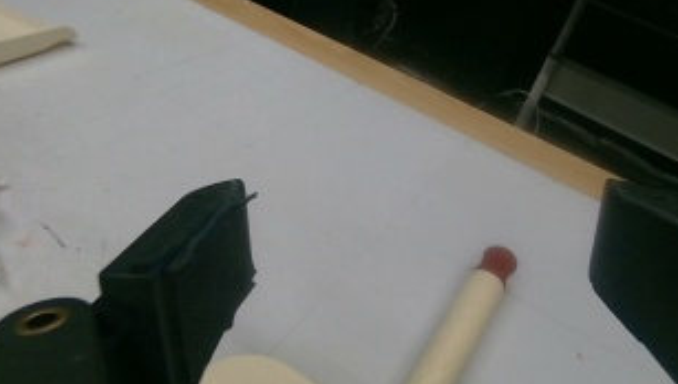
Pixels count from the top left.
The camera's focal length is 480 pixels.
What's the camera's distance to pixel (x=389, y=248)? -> Estimated at 29.6 cm.
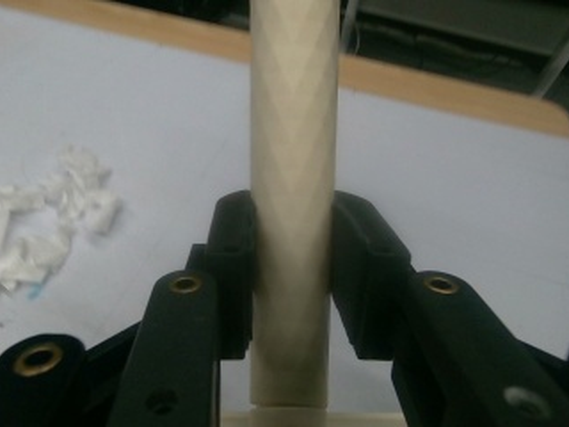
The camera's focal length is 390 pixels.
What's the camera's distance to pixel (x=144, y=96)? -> Estimated at 32.5 cm.
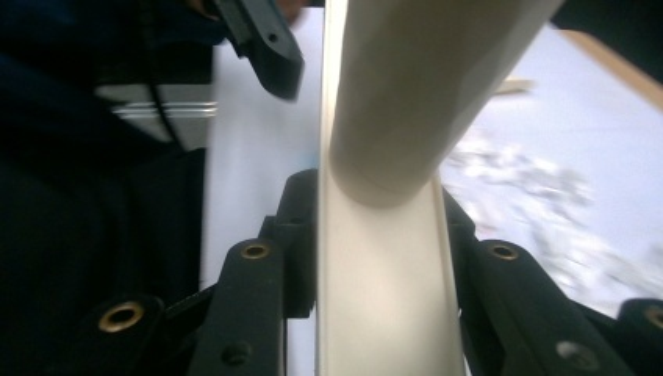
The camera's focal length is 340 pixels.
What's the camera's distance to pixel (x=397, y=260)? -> Estimated at 7.5 cm.
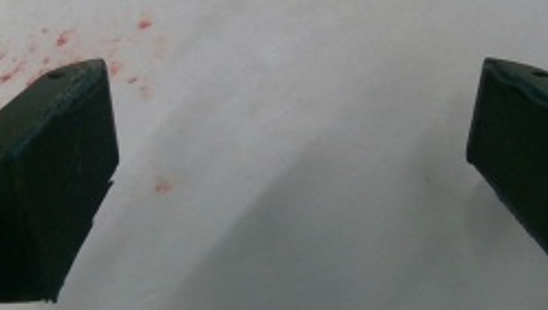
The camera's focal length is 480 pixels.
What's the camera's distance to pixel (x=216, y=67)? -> Estimated at 14.1 cm.
